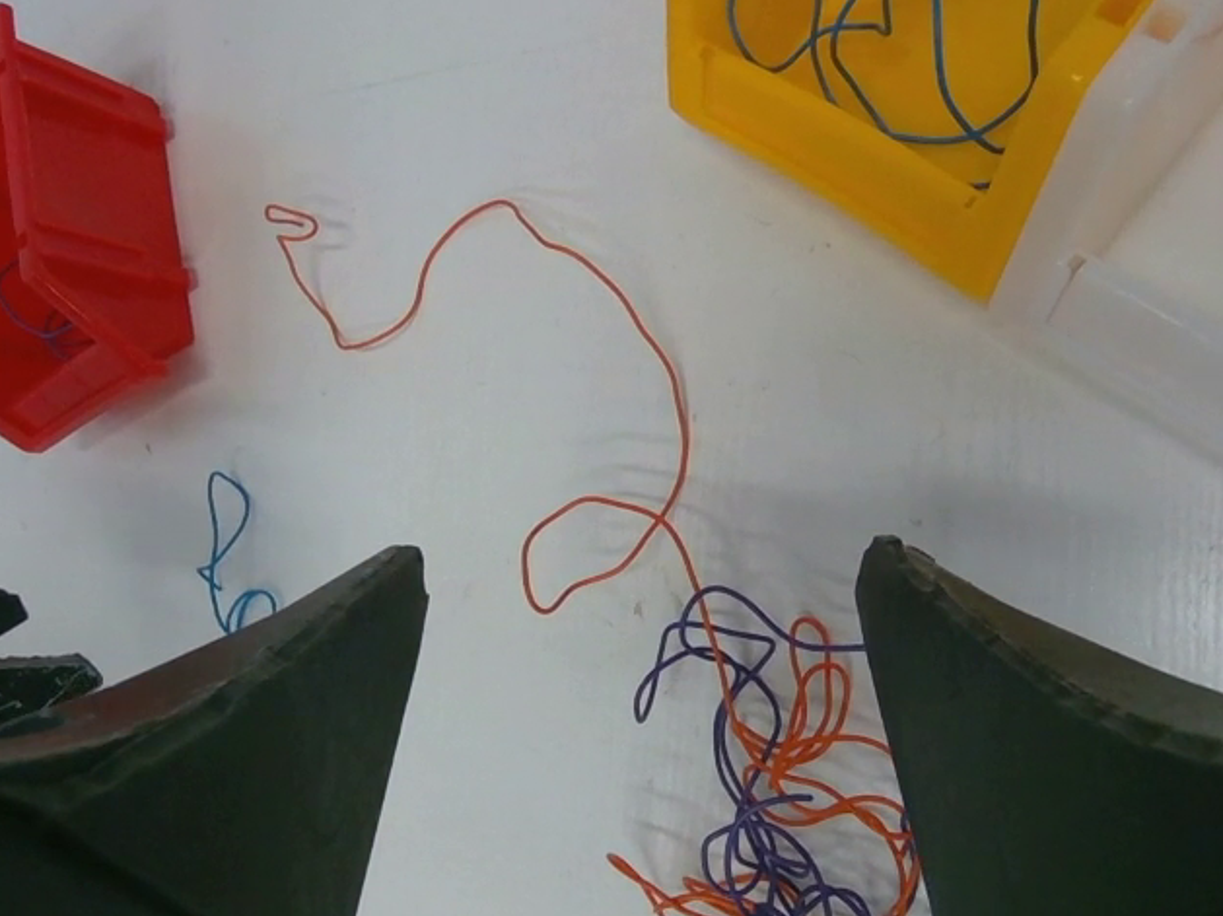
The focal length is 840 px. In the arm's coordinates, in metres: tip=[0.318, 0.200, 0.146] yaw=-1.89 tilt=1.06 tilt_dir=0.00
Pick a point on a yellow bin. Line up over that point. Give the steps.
Yellow bin: at (942, 193)
Going straight down, the gripper lands at: (849, 549)
Error right in the picture ≈ 0.040 m
Error up in the picture ≈ 0.090 m
Picture right, in the arm's axes = (cos(yaw), sin(yaw)) = (cos(-1.89), sin(-1.89)) = (-0.314, -0.949)
Picture up, in the arm's axes = (-sin(yaw), cos(yaw)) = (0.949, -0.314)
Move = error right · picture right + error up · picture up = 0.040 · (-0.314, -0.949) + 0.090 · (0.949, -0.314) = (0.073, -0.066) m
New position = tip + move = (0.318, 0.200) + (0.073, -0.066) = (0.391, 0.134) m
Distance to move = √(0.073² + (-0.066)²) = 0.098 m
Lined up before the move (within 0.02 m)? 0.098 ≥ 0.02, so no
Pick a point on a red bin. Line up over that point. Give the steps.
Red bin: at (43, 277)
Going straight down, the gripper lands at: (849, 549)
Error right in the picture ≈ -0.327 m
Error up in the picture ≈ 0.118 m
Picture right, in the arm's axes = (cos(yaw), sin(yaw)) = (cos(-1.89), sin(-1.89)) = (-0.314, -0.949)
Picture up, in the arm's axes = (-sin(yaw), cos(yaw)) = (0.949, -0.314)
Move = error right · picture right + error up · picture up = -0.327 · (-0.314, -0.949) + 0.118 · (0.949, -0.314) = (0.215, 0.273) m
New position = tip + move = (0.318, 0.200) + (0.215, 0.273) = (0.533, 0.473) m
Distance to move = √(0.215² + 0.273²) = 0.347 m
Lined up before the move (within 0.02 m)? 0.347 ≥ 0.02, so no
